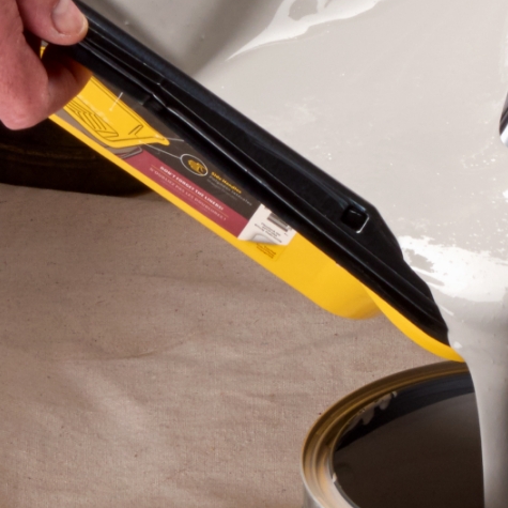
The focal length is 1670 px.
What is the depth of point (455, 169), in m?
0.69
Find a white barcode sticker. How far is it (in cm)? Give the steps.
Position in the image: (266, 229)
Endpoints: (246, 226), (294, 233)
Apparent size = sqrt((294 - 246)^2 + (233 - 226)^2) = 49 px
Actual size ≈ 2.3 cm
Depth = focal length * actual size / apparent size = 1670 * 2.3 / 49 = 78.4 cm
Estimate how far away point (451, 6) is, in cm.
75.1
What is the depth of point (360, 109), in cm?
71.1
